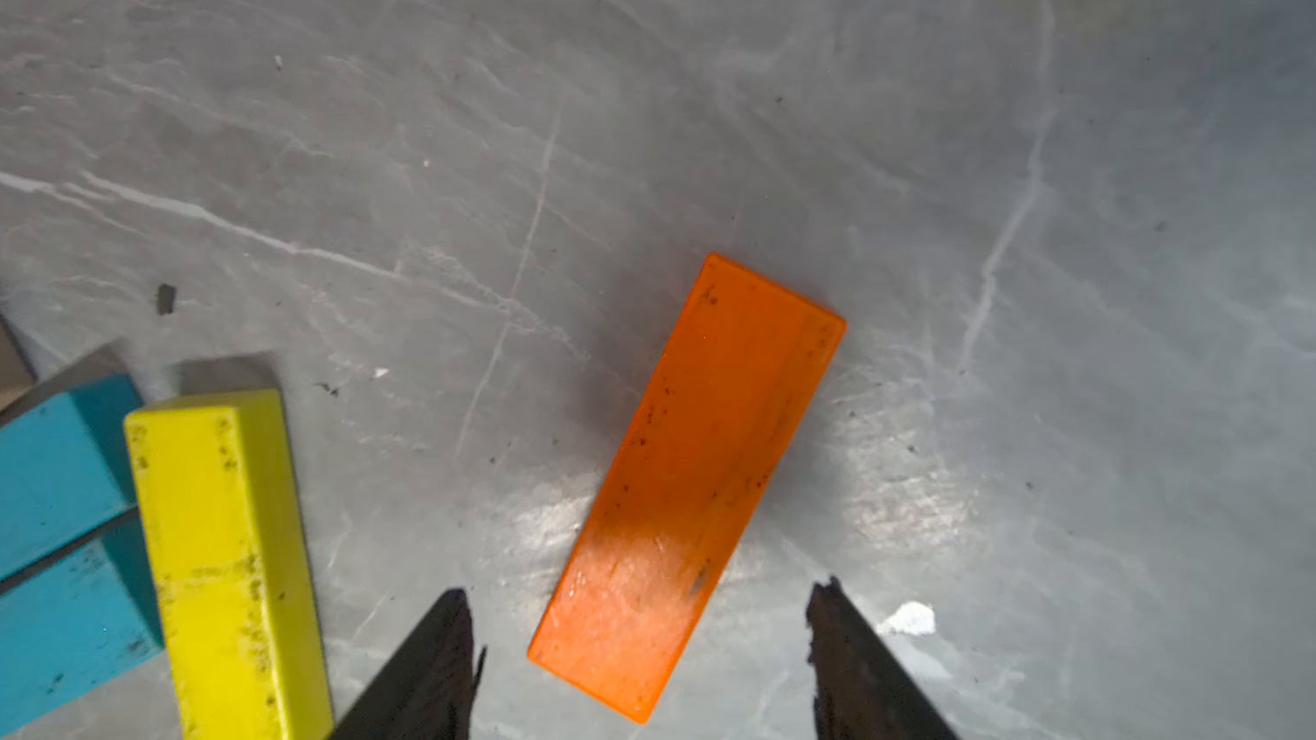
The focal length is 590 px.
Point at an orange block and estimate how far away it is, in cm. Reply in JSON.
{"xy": [745, 359], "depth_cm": 11.1}
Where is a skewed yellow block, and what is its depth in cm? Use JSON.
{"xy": [210, 443], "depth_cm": 13.0}
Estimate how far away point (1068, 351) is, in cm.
11.6
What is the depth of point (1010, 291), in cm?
11.6
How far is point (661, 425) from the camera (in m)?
0.115
